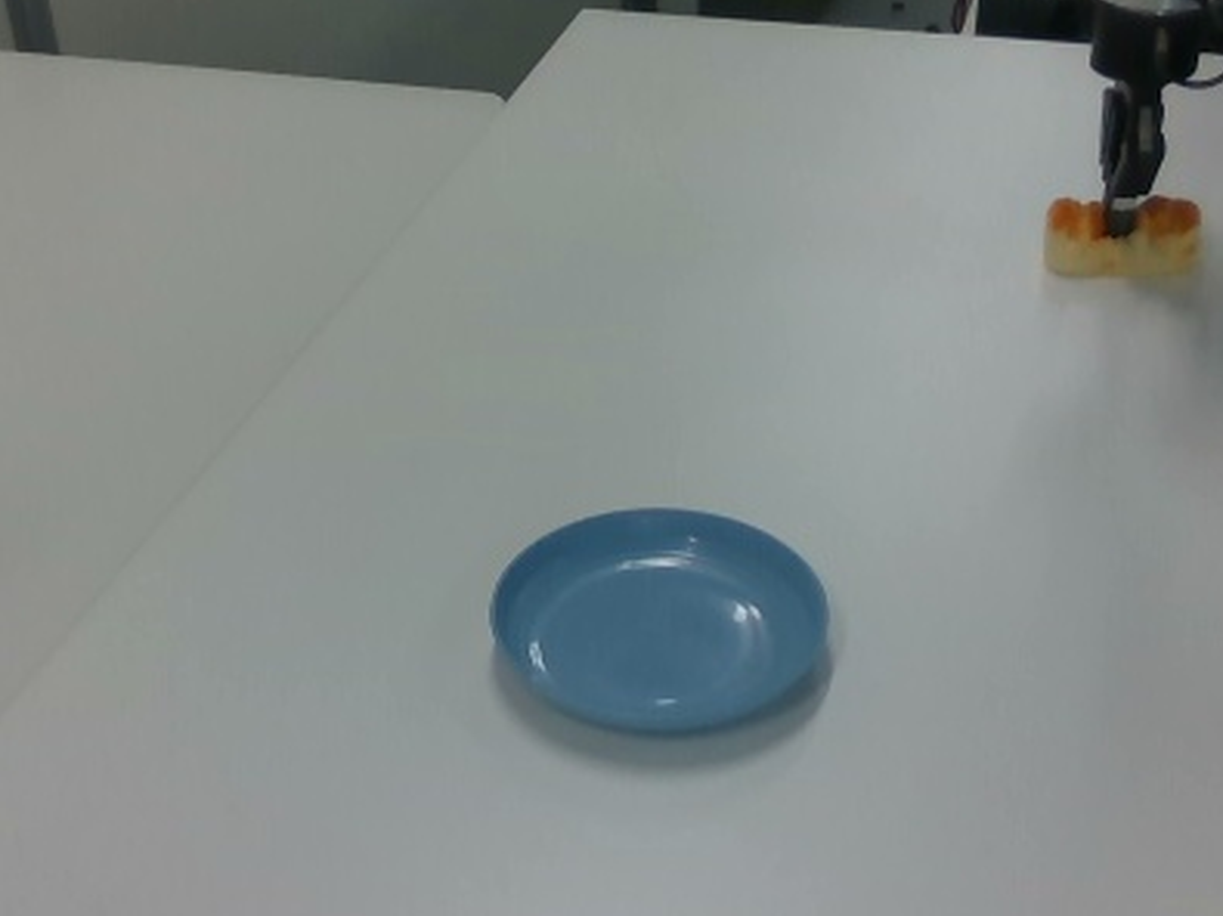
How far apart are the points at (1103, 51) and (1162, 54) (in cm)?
4.1
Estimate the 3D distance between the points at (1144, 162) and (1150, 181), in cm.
2.4
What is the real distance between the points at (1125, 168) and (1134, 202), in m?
0.055
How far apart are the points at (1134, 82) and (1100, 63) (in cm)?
2.9
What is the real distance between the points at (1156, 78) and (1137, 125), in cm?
3.4
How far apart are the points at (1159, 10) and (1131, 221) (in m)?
0.162
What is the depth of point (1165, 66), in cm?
133.4
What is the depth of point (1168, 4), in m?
1.305
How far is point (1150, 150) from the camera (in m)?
1.339
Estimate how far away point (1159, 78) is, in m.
1.338
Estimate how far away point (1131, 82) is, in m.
1.344
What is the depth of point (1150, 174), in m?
1.361
